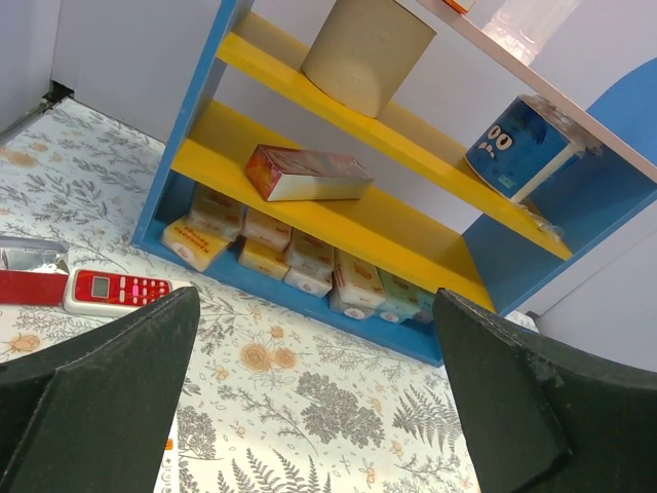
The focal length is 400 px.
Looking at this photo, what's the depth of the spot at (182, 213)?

57.6 cm.

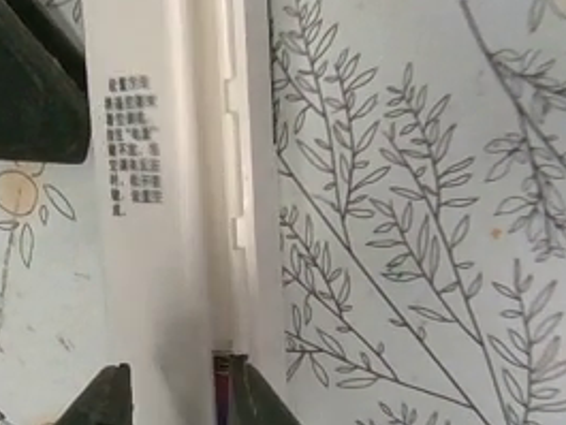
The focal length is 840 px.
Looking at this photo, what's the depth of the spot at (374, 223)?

18.0 cm.

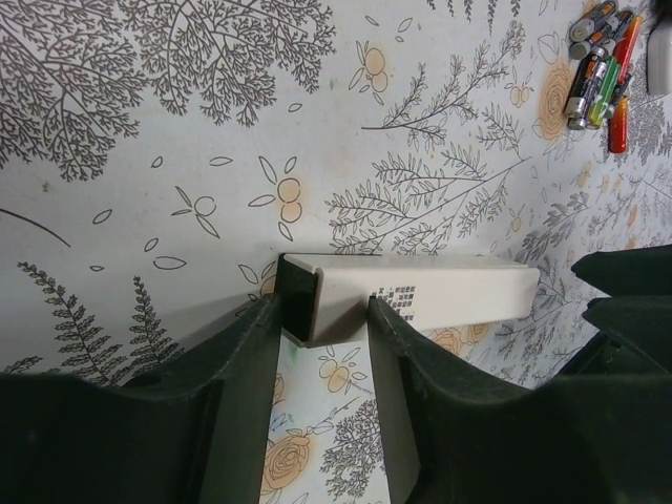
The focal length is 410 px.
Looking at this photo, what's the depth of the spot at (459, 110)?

19.5 cm.

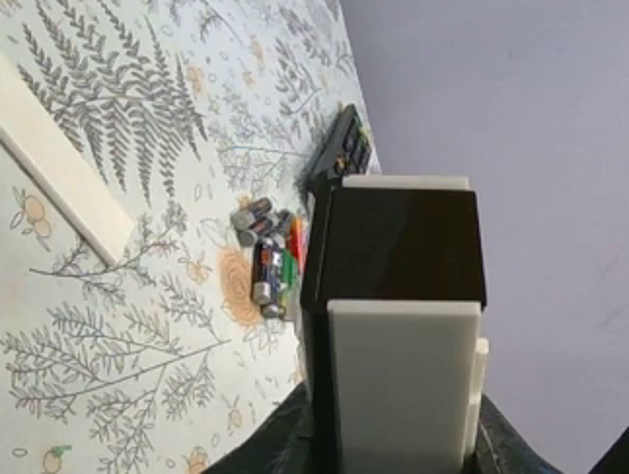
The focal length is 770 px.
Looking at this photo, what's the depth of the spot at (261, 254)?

46.1 cm.

